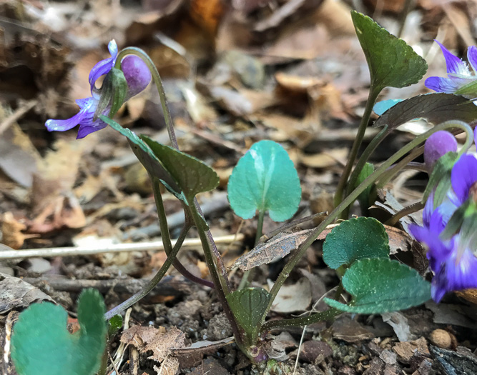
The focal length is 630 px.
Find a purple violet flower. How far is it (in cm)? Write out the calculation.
Pixel: (91, 103)
Opposite edges: (48, 131), (139, 58)
Size in pixels = sqrt((139 - 48)^2 + (131 - 58)^2) = 117 px
Real size: about 2.2 cm
Depth = focal length * real size / size in pixels = 630 * 2.2 / 117 = 11.8 cm
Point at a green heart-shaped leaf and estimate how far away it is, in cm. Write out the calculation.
Pixel: (382, 287)
Opposite edges: (325, 298), (430, 285)
Size in pixels = sqrt((430 - 325)^2 + (298 - 285)^2) = 106 px
Real size: about 1.8 cm
Depth = focal length * real size / size in pixels = 630 * 1.8 / 106 = 10.7 cm
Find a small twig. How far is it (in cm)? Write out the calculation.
Pixel: (115, 284)
Opposite edges: (22, 278), (191, 286)
Size in pixels = sqrt((191 - 22)^2 + (286 - 278)^2) = 169 px
Real size: about 3.9 cm
Depth = focal length * real size / size in pixels = 630 * 3.9 / 169 = 14.5 cm
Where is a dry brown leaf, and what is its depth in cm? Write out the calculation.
Pixel: (299, 237)
Opposite edges: (229, 267), (409, 236)
Size in pixels = sqrt((409 - 229)^2 + (267 - 236)^2) = 183 px
Real size: about 3.7 cm
Depth = focal length * real size / size in pixels = 630 * 3.7 / 183 = 12.7 cm
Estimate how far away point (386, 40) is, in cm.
11.8
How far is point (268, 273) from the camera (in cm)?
15.2
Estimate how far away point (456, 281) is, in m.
0.102
